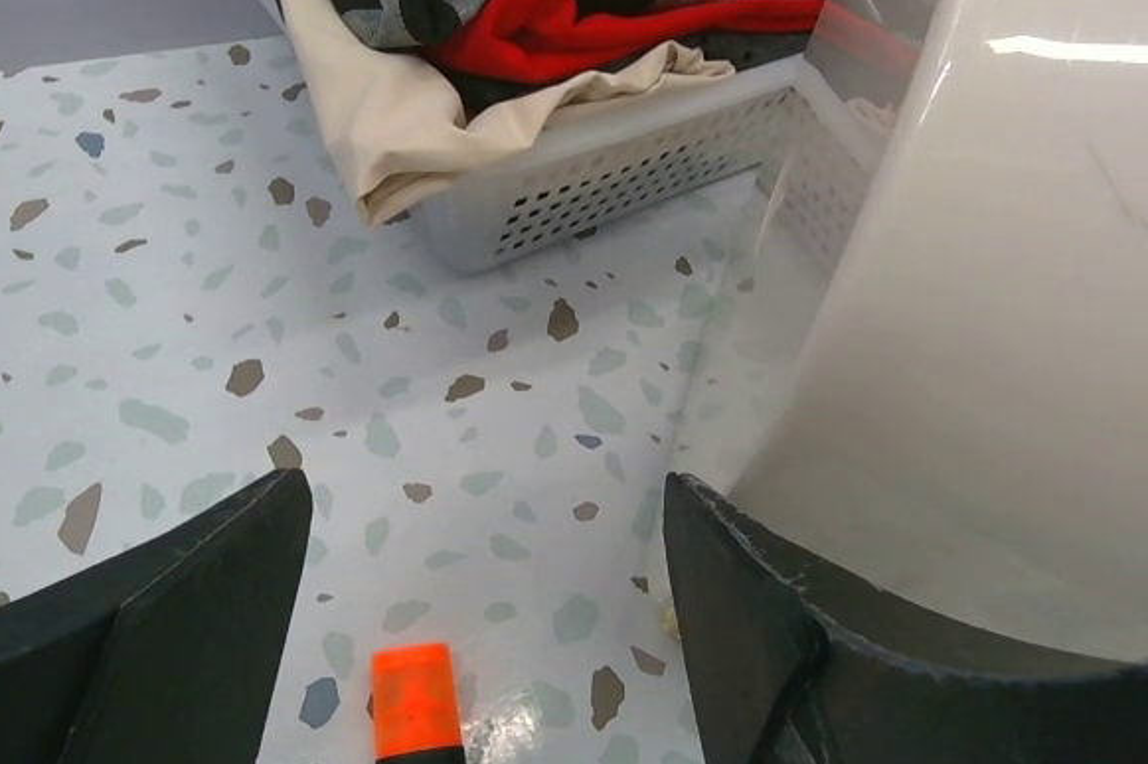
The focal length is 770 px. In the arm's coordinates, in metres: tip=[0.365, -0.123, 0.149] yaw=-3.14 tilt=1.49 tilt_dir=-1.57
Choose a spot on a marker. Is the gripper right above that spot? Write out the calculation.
Marker: pixel (421, 763)
Spot straight below the gripper: (469, 687)
Error right in the picture: about -0.013 m
Error up in the picture: about -0.027 m
Picture right, in the arm's axes = (cos(yaw), sin(yaw)) = (cos(-3.14), sin(-3.14)) = (-1.000, -0.002)
Picture up, in the arm's axes = (-sin(yaw), cos(yaw)) = (0.002, -1.000)
Move = error right * picture right + error up * picture up = -0.013 * (-1.000, -0.002) + (-0.027) * (0.002, -1.000) = (0.013, 0.027) m
New position = tip + move = (0.365, -0.123) + (0.013, 0.027) = (0.378, -0.096) m
Length of the move = sqrt(0.013^2 + 0.027^2) = 0.030 m
Lined up (within 0.02 m)? 0.030 >= 0.02, so no
